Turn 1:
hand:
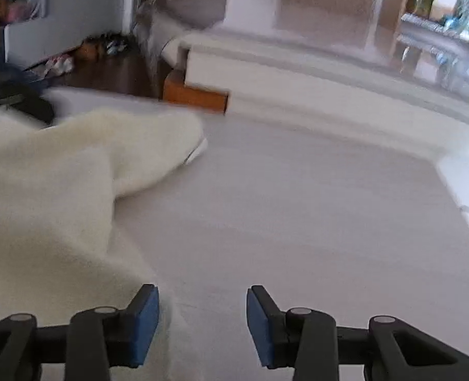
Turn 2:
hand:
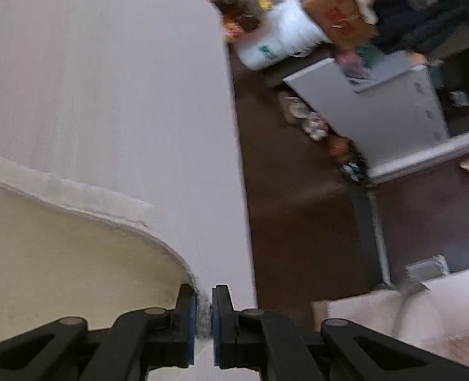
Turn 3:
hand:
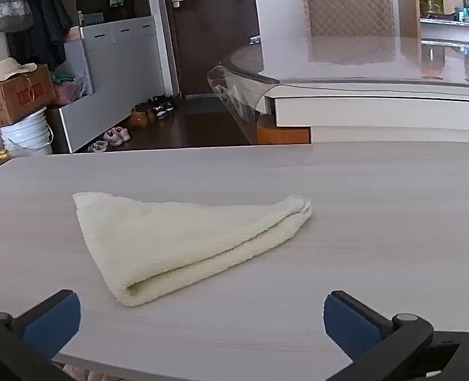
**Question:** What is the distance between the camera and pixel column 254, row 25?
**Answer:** 128.0 inches

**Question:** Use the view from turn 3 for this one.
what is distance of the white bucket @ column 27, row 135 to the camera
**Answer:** 76.4 inches

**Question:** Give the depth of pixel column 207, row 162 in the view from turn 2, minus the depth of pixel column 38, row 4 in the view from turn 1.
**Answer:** -65.6 inches

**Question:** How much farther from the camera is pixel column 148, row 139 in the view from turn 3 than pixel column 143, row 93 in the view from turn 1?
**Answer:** 20.2 inches

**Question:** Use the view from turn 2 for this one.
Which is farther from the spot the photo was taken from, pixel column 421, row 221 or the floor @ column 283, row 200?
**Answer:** Pixel column 421, row 221

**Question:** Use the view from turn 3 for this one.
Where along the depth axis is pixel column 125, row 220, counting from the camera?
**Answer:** 13.5 inches

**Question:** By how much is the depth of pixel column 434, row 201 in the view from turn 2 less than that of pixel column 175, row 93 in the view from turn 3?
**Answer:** 23.9 inches

